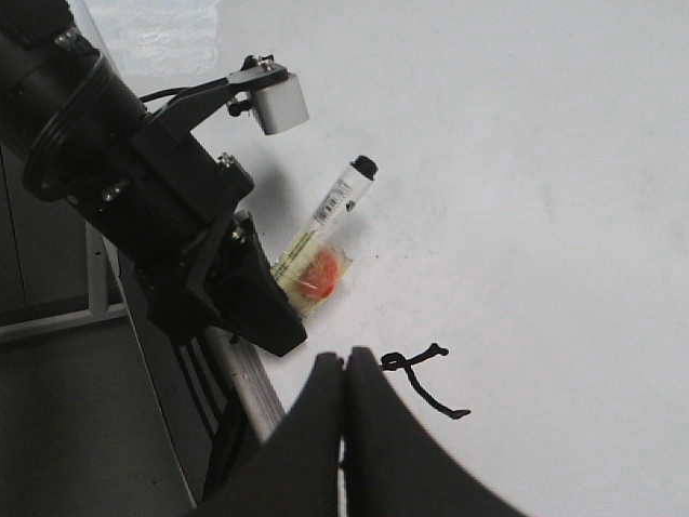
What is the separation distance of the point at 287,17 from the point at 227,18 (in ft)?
0.222

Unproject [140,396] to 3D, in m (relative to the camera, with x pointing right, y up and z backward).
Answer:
(-0.472, -0.318, -1.243)

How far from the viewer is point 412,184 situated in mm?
323

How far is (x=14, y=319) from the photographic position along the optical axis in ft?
4.189

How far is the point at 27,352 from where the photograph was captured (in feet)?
4.370

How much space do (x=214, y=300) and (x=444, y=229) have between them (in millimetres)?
133

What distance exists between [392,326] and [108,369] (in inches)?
46.26

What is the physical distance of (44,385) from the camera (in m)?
1.280

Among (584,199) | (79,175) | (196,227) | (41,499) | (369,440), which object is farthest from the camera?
(41,499)

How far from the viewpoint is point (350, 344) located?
0.303 metres

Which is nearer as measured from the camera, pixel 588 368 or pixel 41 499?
pixel 588 368

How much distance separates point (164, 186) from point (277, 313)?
89 mm

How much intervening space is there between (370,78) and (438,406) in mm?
223

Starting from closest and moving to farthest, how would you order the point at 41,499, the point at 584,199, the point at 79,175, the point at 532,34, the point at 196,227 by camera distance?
the point at 79,175
the point at 196,227
the point at 584,199
the point at 532,34
the point at 41,499

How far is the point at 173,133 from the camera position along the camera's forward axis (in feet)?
0.777

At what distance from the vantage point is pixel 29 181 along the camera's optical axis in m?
0.221

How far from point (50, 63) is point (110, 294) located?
3.937 feet

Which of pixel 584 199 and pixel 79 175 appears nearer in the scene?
pixel 79 175

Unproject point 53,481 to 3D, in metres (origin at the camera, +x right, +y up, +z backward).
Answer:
(-0.623, -0.478, -1.158)

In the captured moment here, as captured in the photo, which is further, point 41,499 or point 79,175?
point 41,499

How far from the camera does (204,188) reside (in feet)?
0.820

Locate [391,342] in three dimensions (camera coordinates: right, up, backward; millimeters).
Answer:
(26, -46, -294)

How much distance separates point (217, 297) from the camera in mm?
266
